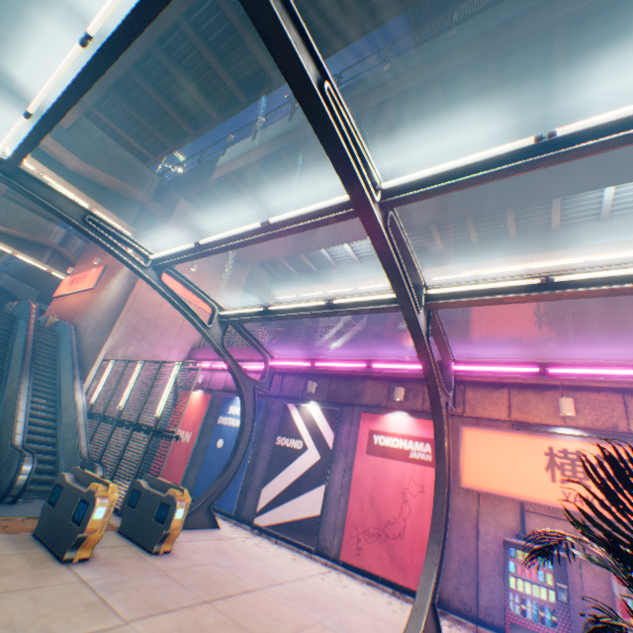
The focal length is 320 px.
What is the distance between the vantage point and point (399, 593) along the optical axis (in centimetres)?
822

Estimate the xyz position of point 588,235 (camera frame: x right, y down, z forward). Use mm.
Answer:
(12369, -3659, 14367)

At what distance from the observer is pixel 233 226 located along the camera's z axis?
21094mm

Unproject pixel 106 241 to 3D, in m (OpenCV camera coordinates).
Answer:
(-5.55, -1.97, 8.36)

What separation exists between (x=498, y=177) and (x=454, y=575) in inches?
361

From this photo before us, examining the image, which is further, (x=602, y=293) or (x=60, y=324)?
(x=60, y=324)

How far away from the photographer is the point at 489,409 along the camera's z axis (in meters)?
9.15

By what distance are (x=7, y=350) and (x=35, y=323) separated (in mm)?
1599

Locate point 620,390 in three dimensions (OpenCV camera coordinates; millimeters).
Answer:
(7582, 1837, 7891)

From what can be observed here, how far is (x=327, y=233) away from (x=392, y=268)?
1199cm

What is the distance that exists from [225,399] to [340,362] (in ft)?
21.9

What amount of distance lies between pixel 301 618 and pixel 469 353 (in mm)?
8092

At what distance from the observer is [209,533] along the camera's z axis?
386 inches

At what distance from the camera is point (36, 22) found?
1185cm

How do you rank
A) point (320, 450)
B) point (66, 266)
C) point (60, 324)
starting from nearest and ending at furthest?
point (320, 450)
point (60, 324)
point (66, 266)

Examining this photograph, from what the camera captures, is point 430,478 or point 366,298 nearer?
point 366,298

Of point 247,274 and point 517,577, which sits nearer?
point 517,577

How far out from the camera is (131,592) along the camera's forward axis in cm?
544

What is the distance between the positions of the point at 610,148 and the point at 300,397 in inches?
445

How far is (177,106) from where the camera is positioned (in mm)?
14336

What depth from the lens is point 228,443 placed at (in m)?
13.6

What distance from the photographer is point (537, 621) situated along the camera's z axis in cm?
618

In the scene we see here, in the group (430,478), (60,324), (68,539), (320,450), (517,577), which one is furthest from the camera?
(60,324)
